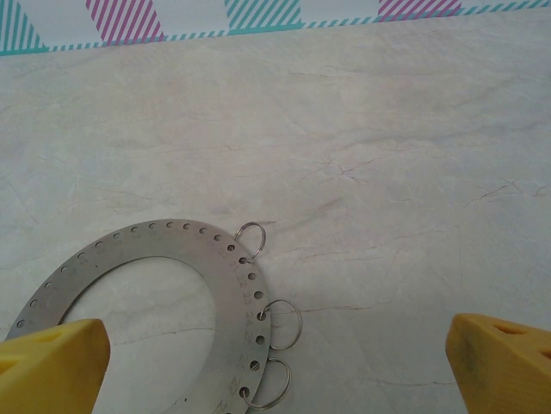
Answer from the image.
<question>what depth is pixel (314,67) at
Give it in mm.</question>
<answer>311 millimeters.</answer>
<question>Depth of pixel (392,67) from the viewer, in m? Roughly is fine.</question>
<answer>0.30 meters.</answer>
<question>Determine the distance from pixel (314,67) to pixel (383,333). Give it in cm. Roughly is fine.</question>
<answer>24 centimeters.</answer>
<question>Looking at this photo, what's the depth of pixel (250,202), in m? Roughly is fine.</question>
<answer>0.22 meters.</answer>
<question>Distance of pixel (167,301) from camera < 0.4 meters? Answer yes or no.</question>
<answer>Yes.</answer>
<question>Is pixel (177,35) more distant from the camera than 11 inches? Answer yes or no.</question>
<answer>Yes.</answer>
